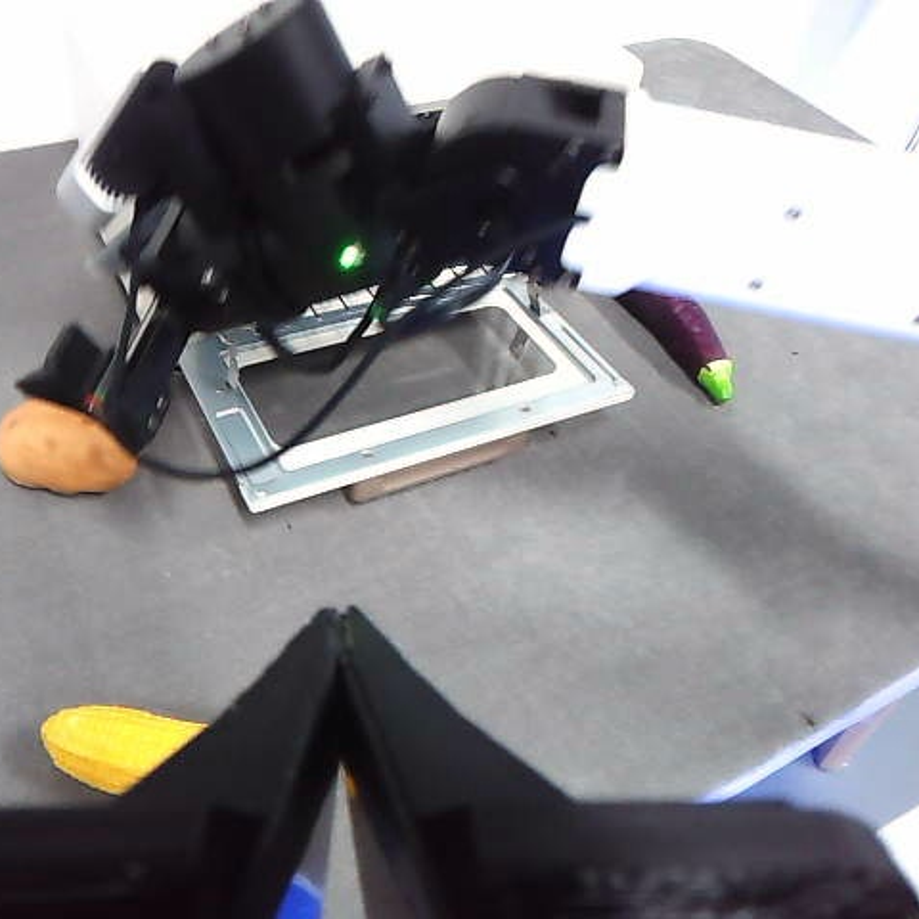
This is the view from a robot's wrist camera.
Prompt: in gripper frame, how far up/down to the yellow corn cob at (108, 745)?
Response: down: 21.1 cm

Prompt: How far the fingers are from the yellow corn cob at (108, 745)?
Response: 34.6 cm

